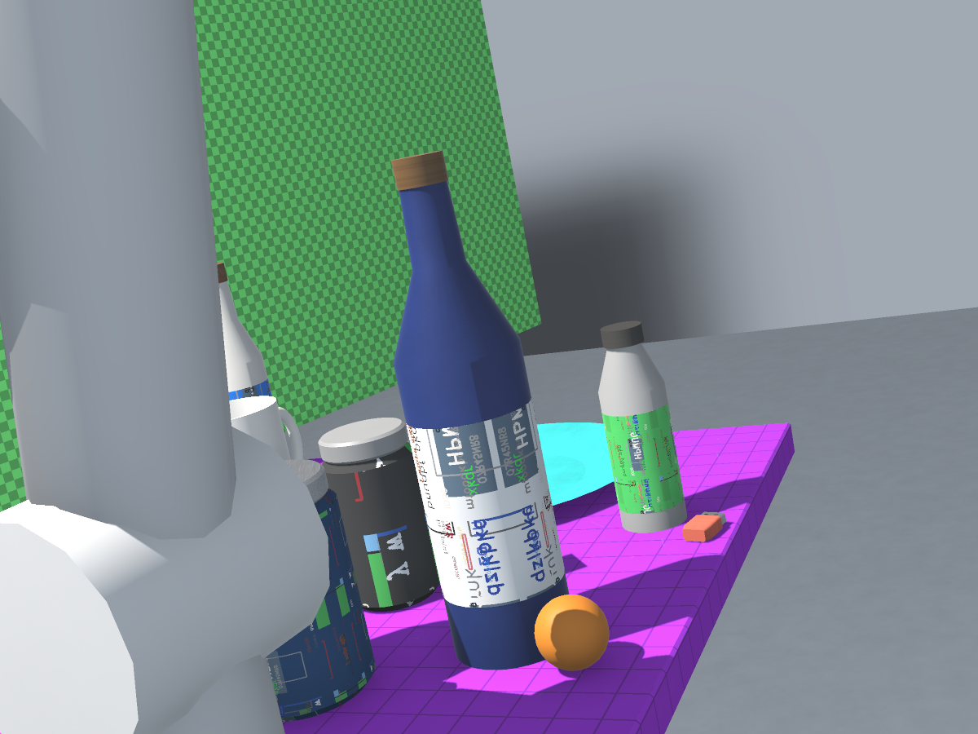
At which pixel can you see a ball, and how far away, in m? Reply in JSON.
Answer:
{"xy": [571, 632], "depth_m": 0.668}

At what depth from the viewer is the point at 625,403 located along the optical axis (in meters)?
0.859

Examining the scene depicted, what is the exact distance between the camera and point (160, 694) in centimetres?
45.7

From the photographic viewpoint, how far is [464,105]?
20.383 ft

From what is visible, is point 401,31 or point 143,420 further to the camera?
point 401,31

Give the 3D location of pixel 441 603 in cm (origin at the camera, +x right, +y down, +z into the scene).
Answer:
(-3.3, 16.2, 82.4)

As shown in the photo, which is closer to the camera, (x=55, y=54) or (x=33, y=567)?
(x=55, y=54)

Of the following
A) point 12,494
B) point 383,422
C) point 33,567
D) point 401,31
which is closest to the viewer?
point 33,567

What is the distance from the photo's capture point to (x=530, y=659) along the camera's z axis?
27.81 inches

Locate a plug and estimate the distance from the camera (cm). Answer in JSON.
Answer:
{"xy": [703, 526], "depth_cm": 84.0}

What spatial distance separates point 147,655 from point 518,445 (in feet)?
0.947

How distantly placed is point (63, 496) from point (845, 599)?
7.856ft

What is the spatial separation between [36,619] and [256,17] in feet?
16.592

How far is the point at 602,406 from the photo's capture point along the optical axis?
87.6 cm

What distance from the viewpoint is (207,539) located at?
0.485 metres

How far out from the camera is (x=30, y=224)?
0.431 meters

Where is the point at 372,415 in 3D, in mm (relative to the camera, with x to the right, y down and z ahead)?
(-508, 212, 5259)

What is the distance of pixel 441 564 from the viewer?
714 millimetres

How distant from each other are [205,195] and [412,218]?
0.221 m
